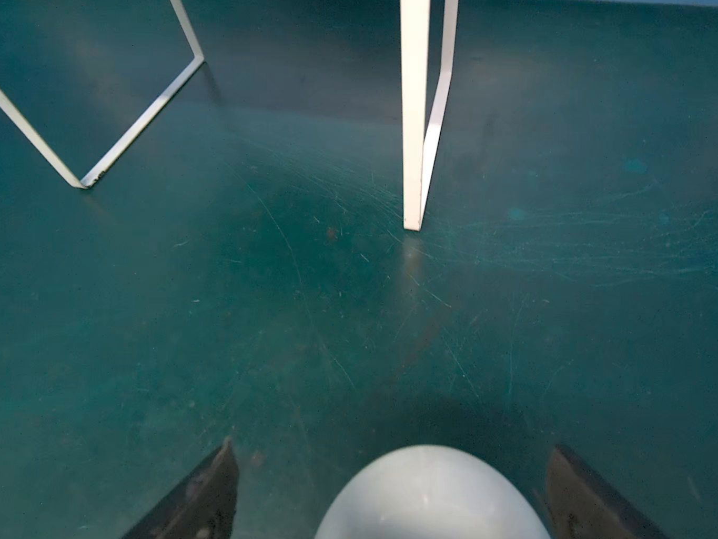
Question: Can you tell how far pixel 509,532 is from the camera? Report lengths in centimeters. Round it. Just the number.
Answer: 10

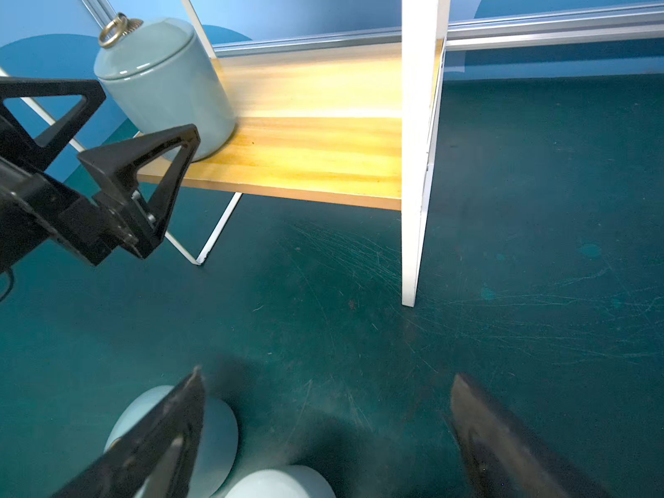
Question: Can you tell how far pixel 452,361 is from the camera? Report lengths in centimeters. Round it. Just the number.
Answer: 28

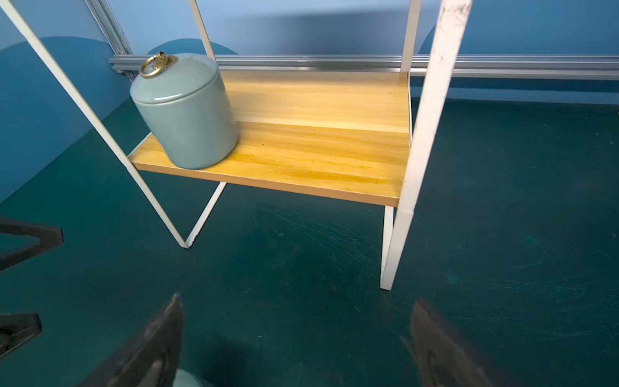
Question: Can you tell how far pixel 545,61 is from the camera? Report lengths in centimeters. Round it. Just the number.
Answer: 46

